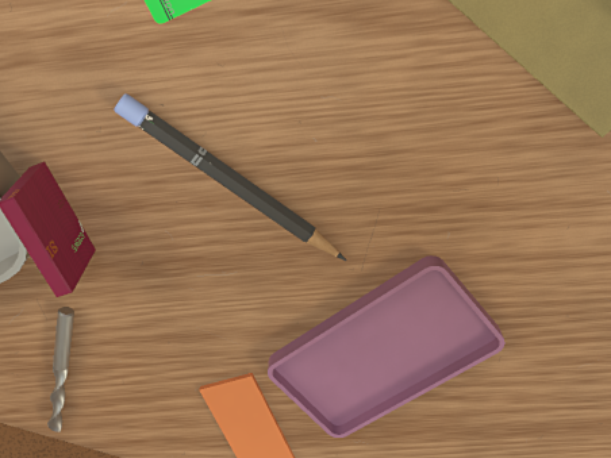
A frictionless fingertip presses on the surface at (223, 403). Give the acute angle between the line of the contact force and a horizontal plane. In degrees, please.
90
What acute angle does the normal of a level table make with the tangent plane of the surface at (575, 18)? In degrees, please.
90
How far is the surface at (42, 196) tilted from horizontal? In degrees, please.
90
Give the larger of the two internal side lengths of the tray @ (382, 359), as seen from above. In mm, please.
115
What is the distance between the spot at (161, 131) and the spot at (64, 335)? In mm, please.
143
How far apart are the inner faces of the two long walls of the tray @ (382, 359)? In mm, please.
65
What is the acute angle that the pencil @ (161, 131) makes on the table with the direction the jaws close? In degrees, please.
35
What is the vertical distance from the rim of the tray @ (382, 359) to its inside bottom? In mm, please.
8
